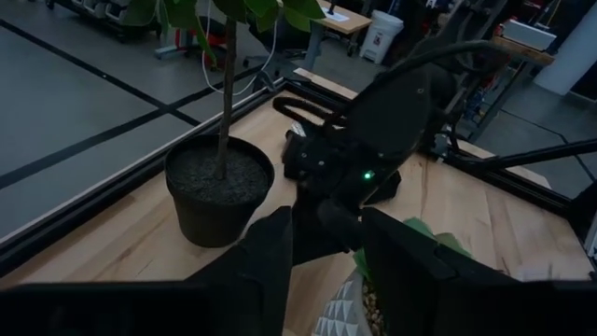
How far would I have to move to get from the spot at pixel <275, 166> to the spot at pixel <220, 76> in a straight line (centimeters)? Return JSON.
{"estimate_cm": 253.8}
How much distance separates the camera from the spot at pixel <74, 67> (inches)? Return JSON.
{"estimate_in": 87.9}
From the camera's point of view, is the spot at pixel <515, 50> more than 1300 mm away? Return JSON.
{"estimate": true}
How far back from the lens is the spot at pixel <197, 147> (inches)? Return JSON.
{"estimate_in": 14.6}
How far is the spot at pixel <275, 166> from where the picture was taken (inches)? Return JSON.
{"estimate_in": 21.0}
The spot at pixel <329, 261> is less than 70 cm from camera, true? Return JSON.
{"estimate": true}
